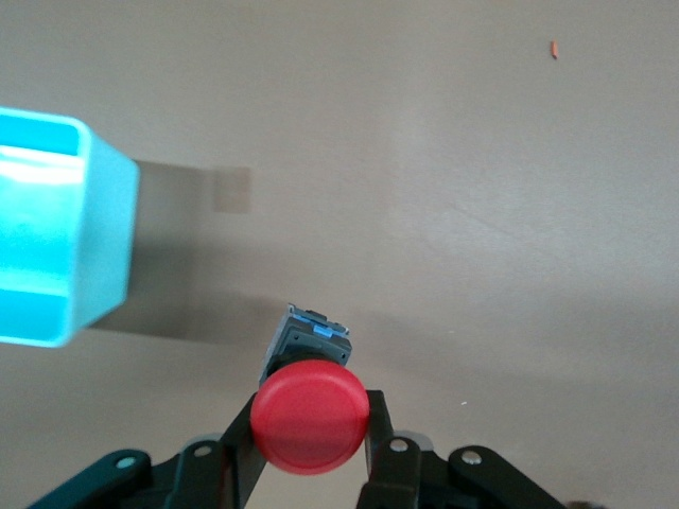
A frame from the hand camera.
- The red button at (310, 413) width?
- Best guess: 3.8 cm.
